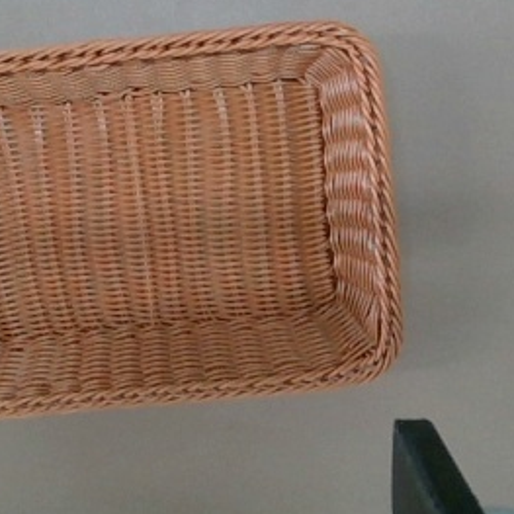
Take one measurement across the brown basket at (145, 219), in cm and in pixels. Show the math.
True span ≈ 24.0 cm
Edges: (111, 42), (146, 402)
Span in pixels = √((146 - 111)² + (402 - 42)²) = 362 px
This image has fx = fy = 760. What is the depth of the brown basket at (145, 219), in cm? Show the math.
Distance = focal length × true span / span in pixels = 760 × 24.0 / 362 = 50.4 cm
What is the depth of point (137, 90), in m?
0.536
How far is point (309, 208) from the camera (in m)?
0.552
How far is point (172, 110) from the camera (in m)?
0.543
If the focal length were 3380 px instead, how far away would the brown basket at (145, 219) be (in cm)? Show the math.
Distance = focal length × true span / span in pixels = 3380 × 24.0 / 362 = 224.1 cm
